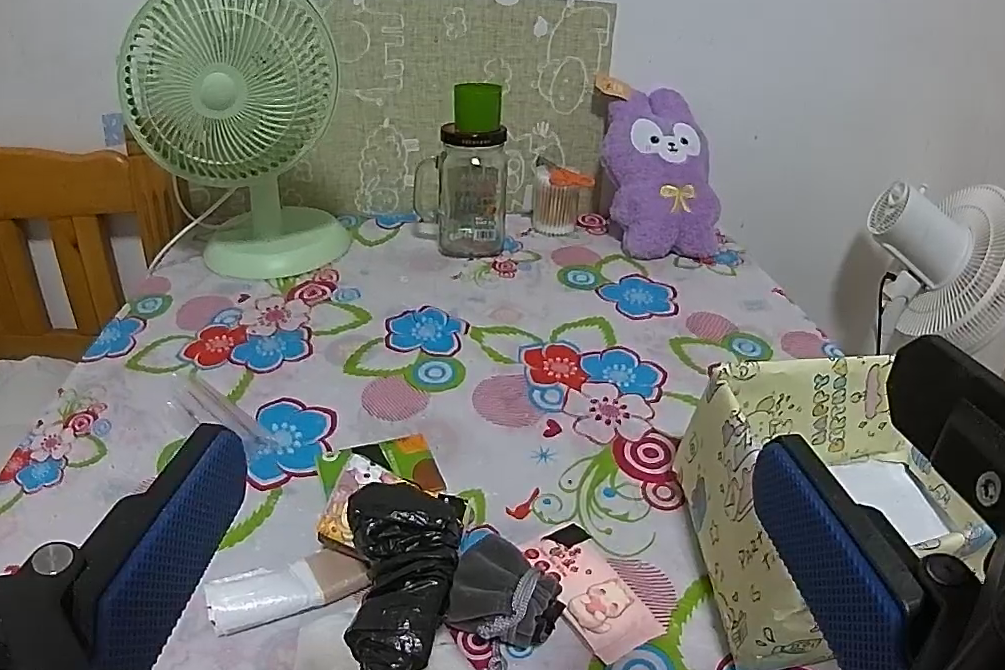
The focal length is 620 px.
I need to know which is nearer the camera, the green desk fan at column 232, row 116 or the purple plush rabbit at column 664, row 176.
green desk fan
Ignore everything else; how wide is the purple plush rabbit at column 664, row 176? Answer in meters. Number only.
0.134
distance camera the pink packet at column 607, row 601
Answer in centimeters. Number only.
28.3
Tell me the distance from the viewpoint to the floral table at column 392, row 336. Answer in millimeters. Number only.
533
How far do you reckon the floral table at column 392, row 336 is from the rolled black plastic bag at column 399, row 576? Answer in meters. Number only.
0.296
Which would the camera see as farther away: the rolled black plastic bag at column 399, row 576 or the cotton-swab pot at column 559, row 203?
cotton-swab pot
